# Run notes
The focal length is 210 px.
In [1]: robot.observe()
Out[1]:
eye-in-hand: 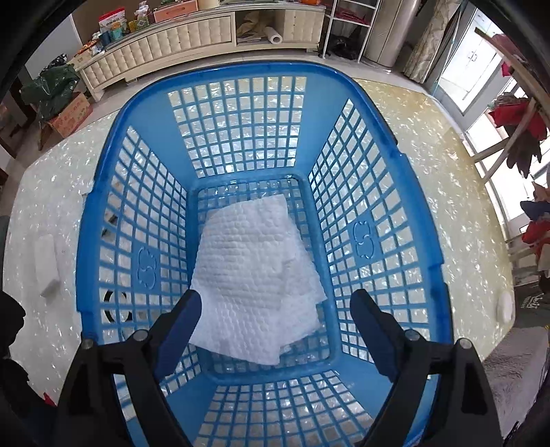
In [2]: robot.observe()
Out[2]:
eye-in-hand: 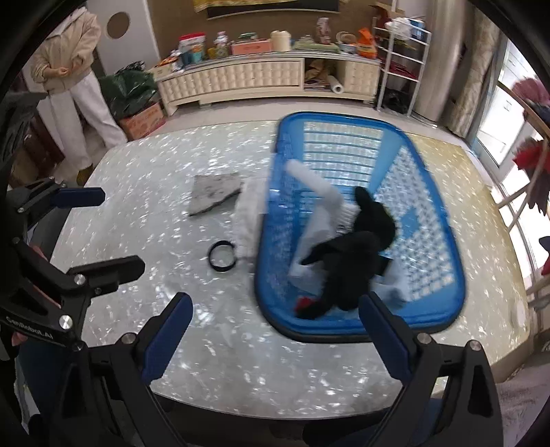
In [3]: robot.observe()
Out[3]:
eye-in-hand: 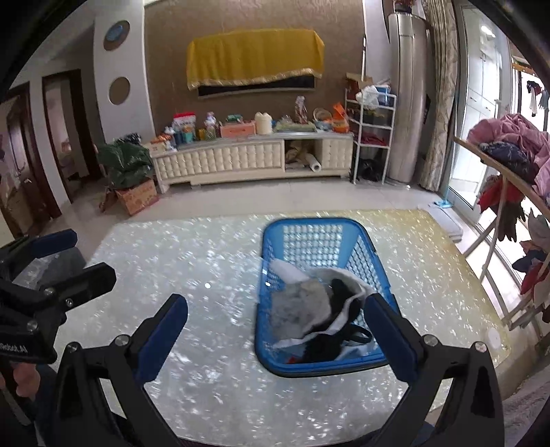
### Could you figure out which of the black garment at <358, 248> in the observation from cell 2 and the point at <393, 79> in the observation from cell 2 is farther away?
The point at <393, 79> in the observation from cell 2.

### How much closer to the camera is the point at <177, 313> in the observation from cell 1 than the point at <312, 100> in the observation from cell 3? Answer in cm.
148.1 centimeters.

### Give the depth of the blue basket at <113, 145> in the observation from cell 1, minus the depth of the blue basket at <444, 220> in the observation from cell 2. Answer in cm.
-6.7 centimeters.

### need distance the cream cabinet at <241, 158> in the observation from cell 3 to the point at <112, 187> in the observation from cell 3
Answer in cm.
122.3 centimeters.

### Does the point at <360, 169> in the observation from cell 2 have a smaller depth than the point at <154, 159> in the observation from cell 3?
Yes.

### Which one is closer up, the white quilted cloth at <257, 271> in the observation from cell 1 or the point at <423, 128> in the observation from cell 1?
The white quilted cloth at <257, 271> in the observation from cell 1.

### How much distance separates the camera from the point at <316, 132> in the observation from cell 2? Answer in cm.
26.1 centimeters.

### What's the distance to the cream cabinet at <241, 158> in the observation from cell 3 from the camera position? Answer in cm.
158.7 centimeters.

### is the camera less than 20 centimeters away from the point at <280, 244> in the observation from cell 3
No.

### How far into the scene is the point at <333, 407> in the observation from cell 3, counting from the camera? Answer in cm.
21.2 centimeters.

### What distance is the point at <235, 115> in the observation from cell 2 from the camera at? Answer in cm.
127.5 centimeters.

